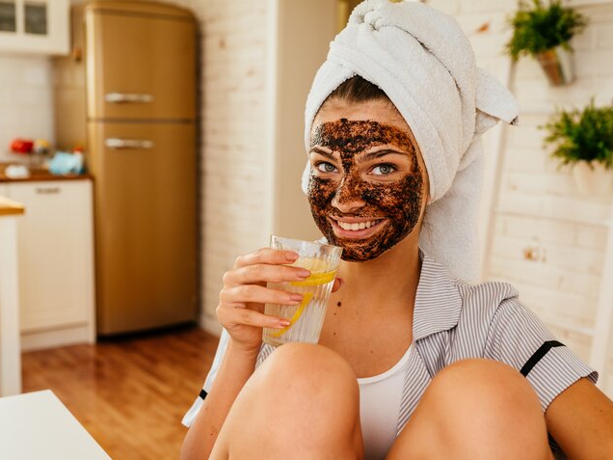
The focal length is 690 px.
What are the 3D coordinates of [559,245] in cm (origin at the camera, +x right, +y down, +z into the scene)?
(91, 6, 249)

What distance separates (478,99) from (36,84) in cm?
350

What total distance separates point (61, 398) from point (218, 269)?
50.8 inches

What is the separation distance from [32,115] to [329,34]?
1.83 metres

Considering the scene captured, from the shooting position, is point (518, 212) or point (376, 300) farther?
point (518, 212)

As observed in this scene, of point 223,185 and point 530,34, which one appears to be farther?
point 223,185

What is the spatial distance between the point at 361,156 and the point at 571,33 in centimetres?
155

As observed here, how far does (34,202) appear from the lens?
352 cm

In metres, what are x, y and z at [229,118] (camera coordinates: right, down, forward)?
(-0.43, -0.62, 3.81)

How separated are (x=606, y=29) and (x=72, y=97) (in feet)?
8.97

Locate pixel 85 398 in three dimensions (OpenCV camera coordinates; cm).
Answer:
(-97, 74, 298)

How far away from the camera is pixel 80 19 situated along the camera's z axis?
3627 mm

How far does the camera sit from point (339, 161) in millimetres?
1118

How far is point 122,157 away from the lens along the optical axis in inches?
144

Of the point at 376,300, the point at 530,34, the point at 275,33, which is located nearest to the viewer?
the point at 376,300

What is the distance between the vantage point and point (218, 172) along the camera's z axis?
3.95m

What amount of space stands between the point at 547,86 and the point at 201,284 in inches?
95.3

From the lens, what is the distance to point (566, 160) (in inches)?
88.1

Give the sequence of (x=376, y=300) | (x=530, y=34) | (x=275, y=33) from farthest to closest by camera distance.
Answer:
(x=275, y=33) > (x=530, y=34) > (x=376, y=300)

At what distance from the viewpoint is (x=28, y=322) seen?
3.57 m

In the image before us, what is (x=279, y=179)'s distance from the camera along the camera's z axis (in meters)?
3.57

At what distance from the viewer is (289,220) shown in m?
3.65
